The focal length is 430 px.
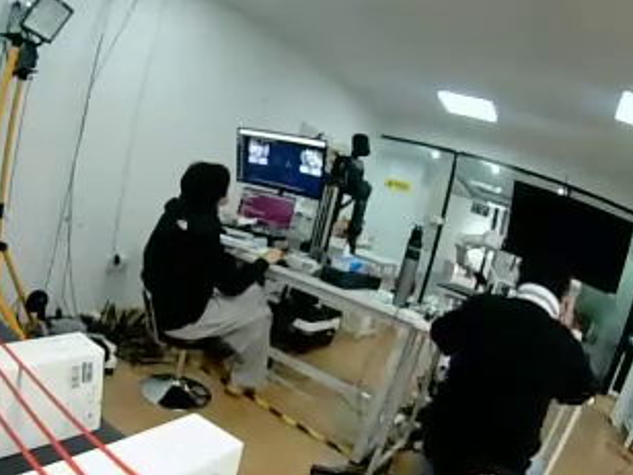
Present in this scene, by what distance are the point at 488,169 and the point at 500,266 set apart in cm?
331.4

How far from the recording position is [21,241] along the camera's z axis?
7.041 ft

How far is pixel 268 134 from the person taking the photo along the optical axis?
2585 mm

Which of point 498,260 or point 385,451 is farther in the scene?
point 498,260

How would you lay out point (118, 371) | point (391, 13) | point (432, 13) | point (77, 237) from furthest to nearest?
point (391, 13) > point (432, 13) > point (77, 237) > point (118, 371)

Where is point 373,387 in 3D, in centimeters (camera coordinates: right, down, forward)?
(41.9, 102.7, 290.5)

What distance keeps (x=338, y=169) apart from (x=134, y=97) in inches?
60.40

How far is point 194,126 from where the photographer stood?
325.8cm

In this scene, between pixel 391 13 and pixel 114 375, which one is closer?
pixel 114 375

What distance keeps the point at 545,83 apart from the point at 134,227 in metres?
3.436

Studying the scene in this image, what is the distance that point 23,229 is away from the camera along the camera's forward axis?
2144 mm

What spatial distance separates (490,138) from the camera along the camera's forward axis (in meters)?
5.244

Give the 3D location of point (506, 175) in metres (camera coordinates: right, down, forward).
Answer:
(2.615, -0.951, 5.548)

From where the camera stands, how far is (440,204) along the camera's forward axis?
558.3 cm

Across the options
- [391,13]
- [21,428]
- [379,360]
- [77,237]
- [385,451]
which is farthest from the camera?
[379,360]

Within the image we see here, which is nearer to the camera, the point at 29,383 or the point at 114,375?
the point at 29,383

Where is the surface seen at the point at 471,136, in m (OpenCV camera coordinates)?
(2.094, -1.415, 5.486)

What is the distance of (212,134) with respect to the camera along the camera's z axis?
3.455 meters

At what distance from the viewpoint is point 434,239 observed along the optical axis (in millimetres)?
5331

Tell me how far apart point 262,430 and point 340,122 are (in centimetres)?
410.7

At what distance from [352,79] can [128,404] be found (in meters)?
4.146

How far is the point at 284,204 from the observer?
103.86 inches

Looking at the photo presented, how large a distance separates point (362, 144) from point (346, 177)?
1.394 ft
